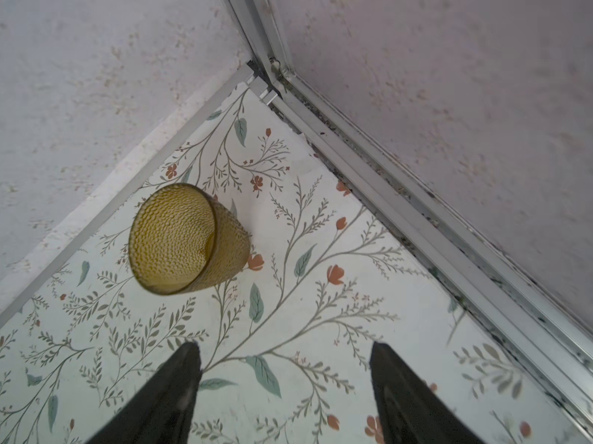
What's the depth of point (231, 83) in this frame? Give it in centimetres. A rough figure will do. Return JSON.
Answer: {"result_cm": 30}
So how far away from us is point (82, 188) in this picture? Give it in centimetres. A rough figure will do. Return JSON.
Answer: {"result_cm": 30}
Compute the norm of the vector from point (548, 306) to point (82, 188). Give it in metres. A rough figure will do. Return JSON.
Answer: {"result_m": 0.49}
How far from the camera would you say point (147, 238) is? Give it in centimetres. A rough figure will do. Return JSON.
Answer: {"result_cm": 18}
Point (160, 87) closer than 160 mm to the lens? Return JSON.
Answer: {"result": false}
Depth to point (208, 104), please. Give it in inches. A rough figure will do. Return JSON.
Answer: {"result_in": 12}
